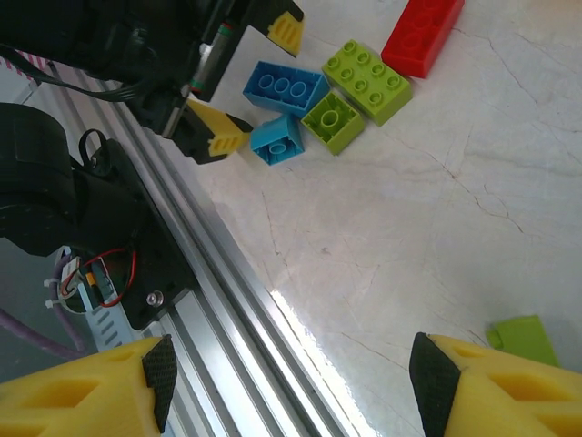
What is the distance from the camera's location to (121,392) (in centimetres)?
6.6

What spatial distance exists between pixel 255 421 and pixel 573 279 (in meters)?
0.21

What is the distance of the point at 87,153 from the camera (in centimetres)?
40.1

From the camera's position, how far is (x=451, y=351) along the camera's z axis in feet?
0.25

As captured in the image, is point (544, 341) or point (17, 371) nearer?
point (544, 341)

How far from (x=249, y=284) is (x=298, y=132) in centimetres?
12.5

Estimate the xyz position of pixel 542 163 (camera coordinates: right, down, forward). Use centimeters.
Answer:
(15.4, -3.4, 21.3)

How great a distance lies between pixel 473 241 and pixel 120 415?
0.21 metres

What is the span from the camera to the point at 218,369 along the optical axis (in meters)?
0.27

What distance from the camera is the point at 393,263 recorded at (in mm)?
234

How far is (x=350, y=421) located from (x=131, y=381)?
192 millimetres

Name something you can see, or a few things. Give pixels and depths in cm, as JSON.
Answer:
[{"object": "metal rail", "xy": [228, 310], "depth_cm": 27.5}]

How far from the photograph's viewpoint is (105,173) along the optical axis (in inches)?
14.32

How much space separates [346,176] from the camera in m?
0.26

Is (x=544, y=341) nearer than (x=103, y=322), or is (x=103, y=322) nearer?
(x=544, y=341)

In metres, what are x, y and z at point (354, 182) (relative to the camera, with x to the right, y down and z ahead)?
(0.049, -0.027, 0.259)

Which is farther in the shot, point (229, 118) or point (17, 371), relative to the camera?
point (17, 371)

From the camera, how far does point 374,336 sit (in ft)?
0.75
